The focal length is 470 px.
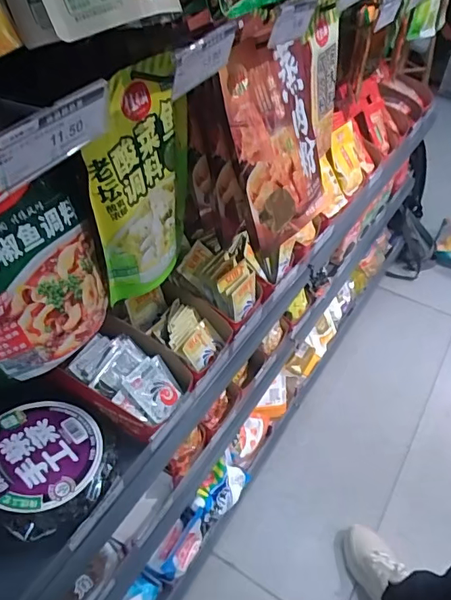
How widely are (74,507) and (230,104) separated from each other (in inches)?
21.43

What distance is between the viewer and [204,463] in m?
0.98

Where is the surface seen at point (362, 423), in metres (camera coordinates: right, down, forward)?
(0.419, 0.379, 1.451)

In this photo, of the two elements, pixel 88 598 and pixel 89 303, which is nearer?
pixel 89 303

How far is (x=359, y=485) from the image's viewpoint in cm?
133.3

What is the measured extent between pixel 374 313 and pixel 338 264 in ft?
1.28

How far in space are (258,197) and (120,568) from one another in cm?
65.7

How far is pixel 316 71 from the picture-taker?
72.4 cm

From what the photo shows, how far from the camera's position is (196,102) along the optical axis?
1.953 ft

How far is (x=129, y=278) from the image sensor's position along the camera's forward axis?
61.4 cm

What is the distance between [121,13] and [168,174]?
246 mm

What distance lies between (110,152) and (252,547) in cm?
106.1

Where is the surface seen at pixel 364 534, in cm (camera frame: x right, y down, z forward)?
(34.7, 58.4, 117.9)

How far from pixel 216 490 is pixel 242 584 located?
29.0 centimetres

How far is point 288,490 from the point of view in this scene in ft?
4.18

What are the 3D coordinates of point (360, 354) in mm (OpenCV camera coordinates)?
(454, 182, 1591)

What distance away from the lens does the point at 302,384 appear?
54.97 inches

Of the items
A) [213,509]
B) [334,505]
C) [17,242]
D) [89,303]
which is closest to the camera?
[17,242]

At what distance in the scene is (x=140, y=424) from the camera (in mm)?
694

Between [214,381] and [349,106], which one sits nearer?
[214,381]

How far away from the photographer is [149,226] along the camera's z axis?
0.60 m

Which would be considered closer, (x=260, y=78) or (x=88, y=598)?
(x=260, y=78)

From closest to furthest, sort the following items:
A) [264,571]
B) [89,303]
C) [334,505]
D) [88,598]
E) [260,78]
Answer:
1. [89,303]
2. [260,78]
3. [88,598]
4. [264,571]
5. [334,505]
